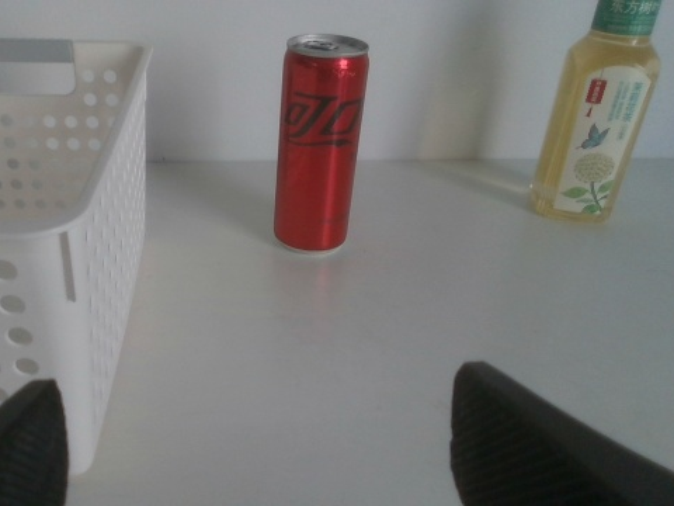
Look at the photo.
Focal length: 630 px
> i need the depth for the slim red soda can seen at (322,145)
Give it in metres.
Roughly 0.416 m
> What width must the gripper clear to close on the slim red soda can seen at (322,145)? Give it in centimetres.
Roughly 5.3 cm
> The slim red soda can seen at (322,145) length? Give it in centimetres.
Roughly 15.1 cm
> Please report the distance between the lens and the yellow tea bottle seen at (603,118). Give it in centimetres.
Roughly 48.0 cm
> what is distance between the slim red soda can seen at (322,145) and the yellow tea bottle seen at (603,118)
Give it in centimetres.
Roughly 23.0 cm
